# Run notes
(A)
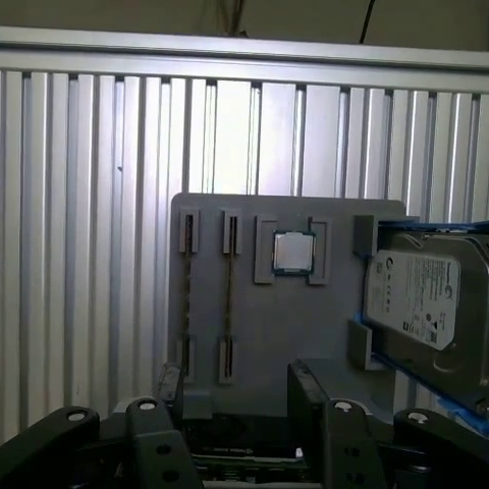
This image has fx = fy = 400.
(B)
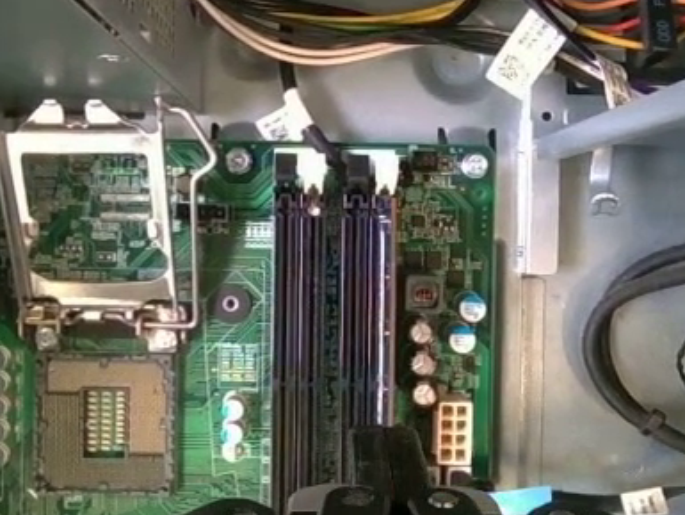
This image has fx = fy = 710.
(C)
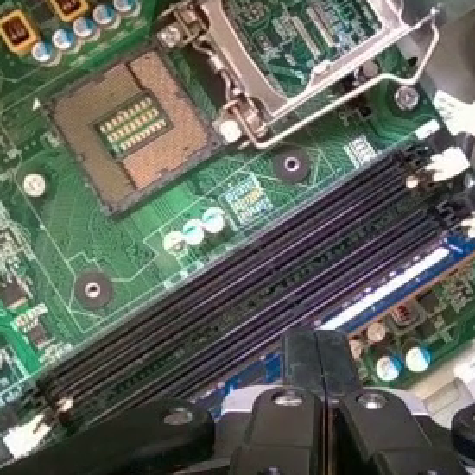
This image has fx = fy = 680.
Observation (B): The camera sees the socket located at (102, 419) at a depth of 0.213 metres.
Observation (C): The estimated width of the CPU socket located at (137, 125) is 0.040 metres.
